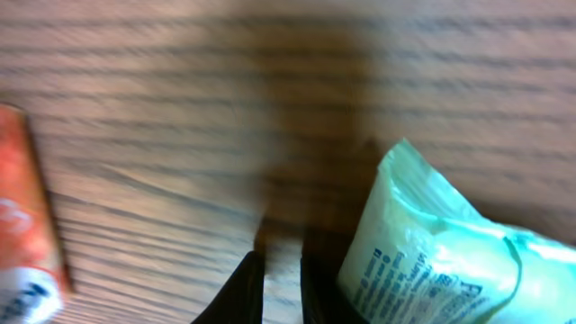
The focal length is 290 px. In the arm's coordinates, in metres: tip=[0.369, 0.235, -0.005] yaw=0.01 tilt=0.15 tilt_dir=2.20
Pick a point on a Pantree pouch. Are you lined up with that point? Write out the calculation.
Pantree pouch: at (32, 282)
Where the gripper would land: (285, 263)
Offset right in the picture ≈ -0.085 m
Offset up in the picture ≈ -0.007 m
Picture right, in the arm's axes = (cos(yaw), sin(yaw)) = (cos(0.01), sin(0.01)) = (1.000, 0.010)
Picture up, in the arm's axes = (-sin(yaw), cos(yaw)) = (-0.010, 1.000)
Move = offset right × picture right + offset up × picture up = -0.085 × (1.000, 0.010) + (-0.007) × (-0.010, 1.000) = (-0.085, -0.008) m
Target = tip + move = (0.369, 0.235) + (-0.085, -0.008) = (0.284, 0.227) m
Distance to move = √((-0.085)² + (-0.008)²) = 0.085 m
Lined up (within 0.02 m)? 0.085 ≥ 0.02, so no
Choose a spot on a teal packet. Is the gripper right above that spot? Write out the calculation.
Teal packet: at (443, 266)
Where the gripper would land: (285, 263)
Offset right in the picture ≈ 0.043 m
Offset up in the picture ≈ 0.012 m
Picture right, in the arm's axes = (cos(yaw), sin(yaw)) = (cos(0.01), sin(0.01)) = (1.000, 0.010)
Picture up, in the arm's axes = (-sin(yaw), cos(yaw)) = (-0.010, 1.000)
Move = offset right × picture right + offset up × picture up = 0.043 × (1.000, 0.010) + 0.012 × (-0.010, 1.000) = (0.043, 0.012) m
Target = tip + move = (0.369, 0.235) + (0.043, 0.012) = (0.412, 0.247) m
Distance to move = √(0.043² + 0.012²) = 0.045 m
Lined up (within 0.02 m)? 0.045 ≥ 0.02, so no
